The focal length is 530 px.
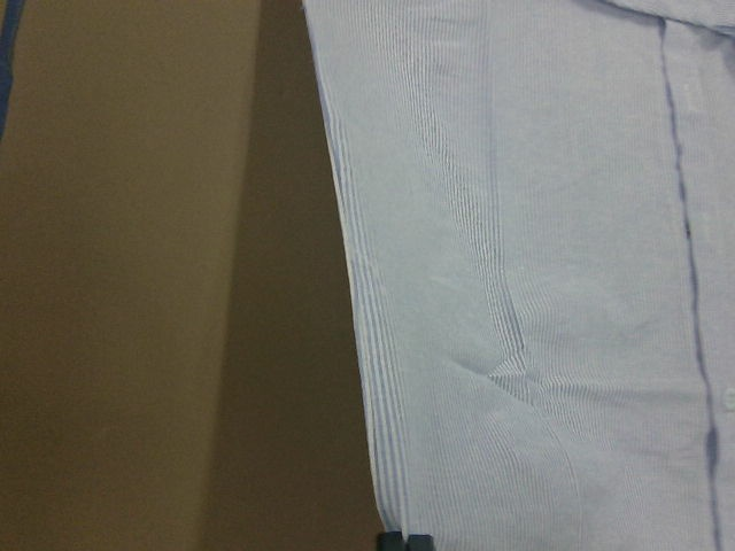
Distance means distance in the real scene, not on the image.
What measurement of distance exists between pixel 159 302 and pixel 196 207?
0.176 ft

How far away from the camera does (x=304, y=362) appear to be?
0.275 meters

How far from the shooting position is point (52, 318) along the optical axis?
253 millimetres

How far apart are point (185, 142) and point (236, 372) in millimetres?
126

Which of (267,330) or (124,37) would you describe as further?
(124,37)

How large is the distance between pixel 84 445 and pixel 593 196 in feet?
1.030

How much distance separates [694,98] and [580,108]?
0.095m

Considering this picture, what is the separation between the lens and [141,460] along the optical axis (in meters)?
0.248

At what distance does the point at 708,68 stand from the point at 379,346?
1.179 feet

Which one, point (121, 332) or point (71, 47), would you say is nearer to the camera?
point (121, 332)

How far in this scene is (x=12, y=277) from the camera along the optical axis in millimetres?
253

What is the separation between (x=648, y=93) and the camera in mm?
367

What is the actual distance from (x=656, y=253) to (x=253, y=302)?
251 mm

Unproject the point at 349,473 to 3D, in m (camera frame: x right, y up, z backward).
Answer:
(-0.009, -0.097, -0.267)

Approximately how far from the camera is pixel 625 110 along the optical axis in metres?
0.358

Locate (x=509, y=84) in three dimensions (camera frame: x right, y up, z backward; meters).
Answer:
(0.090, 0.124, -0.341)

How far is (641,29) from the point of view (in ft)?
1.245

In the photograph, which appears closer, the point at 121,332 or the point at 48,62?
the point at 121,332

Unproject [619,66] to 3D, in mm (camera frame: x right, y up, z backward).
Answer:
(173, 146, -366)

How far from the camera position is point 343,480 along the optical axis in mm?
265

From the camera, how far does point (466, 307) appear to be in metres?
0.298
